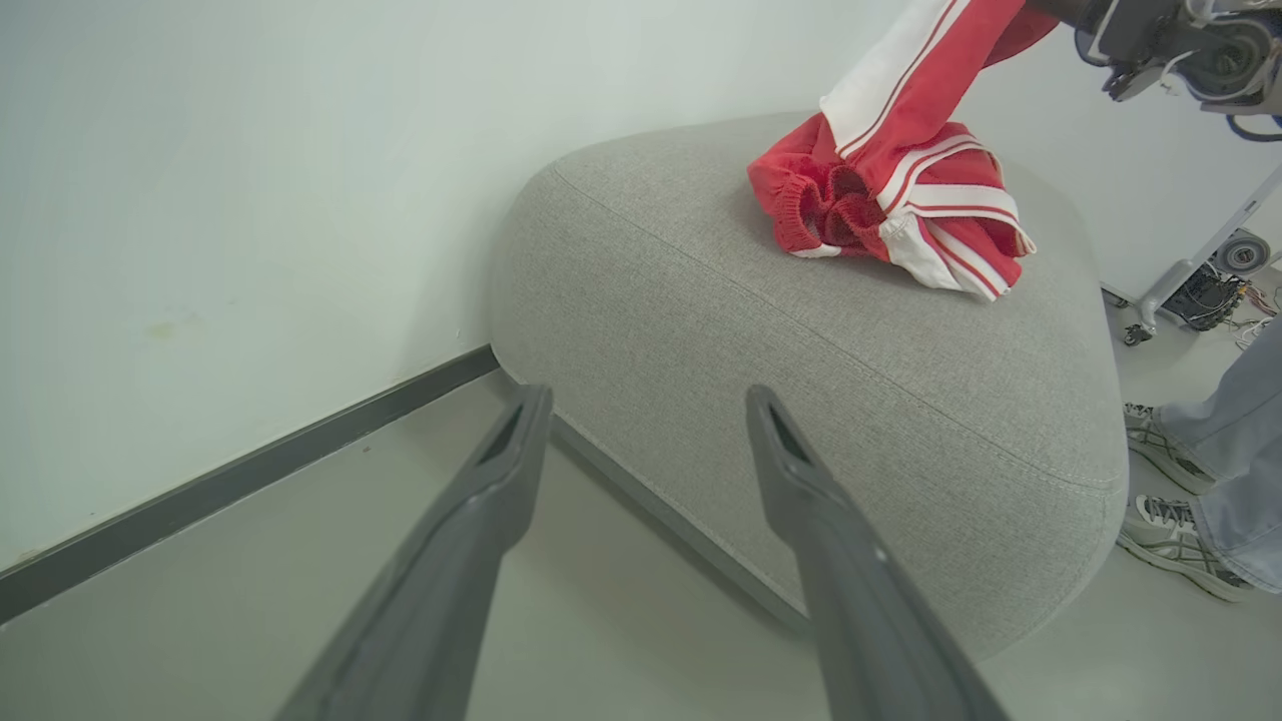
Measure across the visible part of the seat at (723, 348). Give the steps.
True span ≈ 55.0 cm
Edges: (487, 294), (1123, 441)
Apparent span = √((1123 - 487)² + (441 - 294)²) = 653 px
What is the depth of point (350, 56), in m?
0.33
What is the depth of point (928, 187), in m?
0.34
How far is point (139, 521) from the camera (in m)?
0.39
